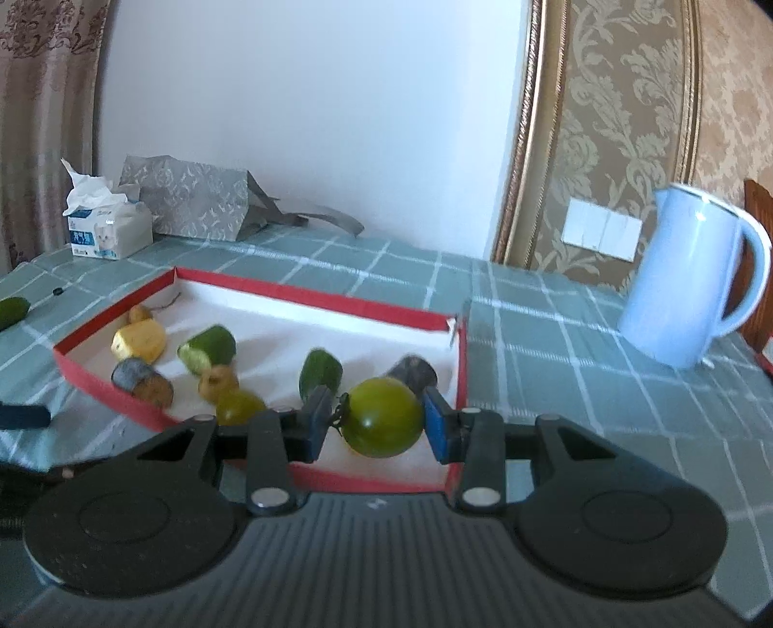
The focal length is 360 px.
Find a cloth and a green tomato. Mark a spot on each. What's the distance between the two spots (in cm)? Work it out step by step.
Cloth: pixel (546, 347), depth ≈ 37.0 cm
Green tomato: pixel (382, 423), depth ≈ 12.1 cm
Offset across the image ≈ 18.9 cm
Depth offset = 37.0 - 12.1 = 24.9 cm
Distance = sqrt(offset across the image^2 + depth offset^2) = sqrt(18.9^2 + 24.9^2) = 31.3 cm
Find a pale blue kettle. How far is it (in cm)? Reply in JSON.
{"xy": [672, 319], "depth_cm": 34.9}
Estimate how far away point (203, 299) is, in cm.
36.4
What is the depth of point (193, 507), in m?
0.049
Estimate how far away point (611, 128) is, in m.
0.517
